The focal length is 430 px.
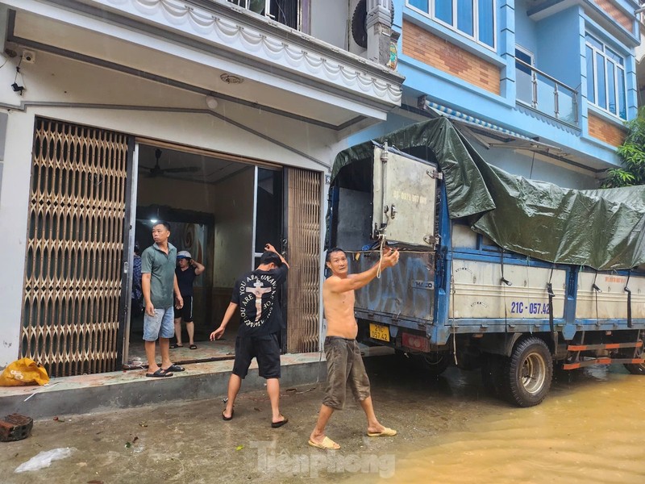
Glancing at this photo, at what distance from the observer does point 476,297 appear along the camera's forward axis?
4.66 m

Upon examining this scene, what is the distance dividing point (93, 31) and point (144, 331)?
3091 millimetres

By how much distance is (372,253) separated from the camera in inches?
209

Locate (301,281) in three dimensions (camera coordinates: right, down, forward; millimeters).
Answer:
(-328, 600, 6613)

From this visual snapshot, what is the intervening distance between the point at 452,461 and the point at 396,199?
236 centimetres

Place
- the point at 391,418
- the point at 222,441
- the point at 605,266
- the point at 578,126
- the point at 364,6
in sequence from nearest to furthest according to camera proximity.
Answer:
the point at 222,441 → the point at 391,418 → the point at 605,266 → the point at 364,6 → the point at 578,126

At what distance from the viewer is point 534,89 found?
32.0 ft

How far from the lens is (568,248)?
5.50 meters

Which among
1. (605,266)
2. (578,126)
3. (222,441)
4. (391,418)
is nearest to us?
(222,441)

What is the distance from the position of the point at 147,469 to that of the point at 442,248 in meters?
3.29

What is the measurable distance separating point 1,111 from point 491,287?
548 centimetres

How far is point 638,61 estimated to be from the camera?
1256 cm

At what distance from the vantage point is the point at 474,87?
809 cm

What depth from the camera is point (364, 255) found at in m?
5.46

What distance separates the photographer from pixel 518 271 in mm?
5066

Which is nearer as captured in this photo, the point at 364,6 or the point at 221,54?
the point at 221,54

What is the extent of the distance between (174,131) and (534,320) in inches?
197

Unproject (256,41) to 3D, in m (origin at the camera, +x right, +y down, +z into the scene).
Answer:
(-0.75, -2.30, 4.93)

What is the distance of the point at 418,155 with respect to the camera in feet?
17.1

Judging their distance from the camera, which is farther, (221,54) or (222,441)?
(221,54)

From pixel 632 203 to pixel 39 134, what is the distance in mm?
8166

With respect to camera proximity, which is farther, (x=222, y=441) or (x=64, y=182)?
(x=64, y=182)

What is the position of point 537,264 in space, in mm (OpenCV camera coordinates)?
(2627, 271, 5266)
